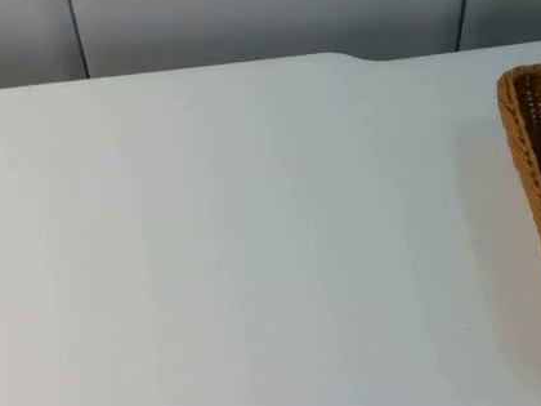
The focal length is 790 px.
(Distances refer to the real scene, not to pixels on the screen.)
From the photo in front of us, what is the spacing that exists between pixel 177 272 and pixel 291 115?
0.22 meters

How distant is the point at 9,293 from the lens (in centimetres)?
58.3

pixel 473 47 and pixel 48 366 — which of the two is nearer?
pixel 48 366

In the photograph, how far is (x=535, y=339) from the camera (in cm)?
52.3

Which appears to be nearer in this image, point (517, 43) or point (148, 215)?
point (148, 215)

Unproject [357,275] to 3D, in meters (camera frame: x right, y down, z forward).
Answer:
(0.064, 0.053, 0.578)

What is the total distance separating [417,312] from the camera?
0.55 m

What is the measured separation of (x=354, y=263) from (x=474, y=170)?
153mm

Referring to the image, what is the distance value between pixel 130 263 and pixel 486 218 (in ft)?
0.91

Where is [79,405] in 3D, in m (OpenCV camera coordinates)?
(-0.120, 0.127, 0.506)

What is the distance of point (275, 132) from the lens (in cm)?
72.1

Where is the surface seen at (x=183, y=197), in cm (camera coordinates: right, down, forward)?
(-7.1, -0.4, 65.6)

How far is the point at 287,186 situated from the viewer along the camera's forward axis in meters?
0.66

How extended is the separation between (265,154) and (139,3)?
0.23 meters

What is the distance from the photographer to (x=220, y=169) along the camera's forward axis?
2.240 feet

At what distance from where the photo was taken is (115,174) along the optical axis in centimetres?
68.4

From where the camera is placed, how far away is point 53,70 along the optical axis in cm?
85.4

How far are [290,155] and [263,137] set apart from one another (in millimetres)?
37

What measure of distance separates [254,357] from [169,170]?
0.22 m

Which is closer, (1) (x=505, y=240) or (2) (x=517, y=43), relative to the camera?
(1) (x=505, y=240)

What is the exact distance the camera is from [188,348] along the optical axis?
1.752 ft
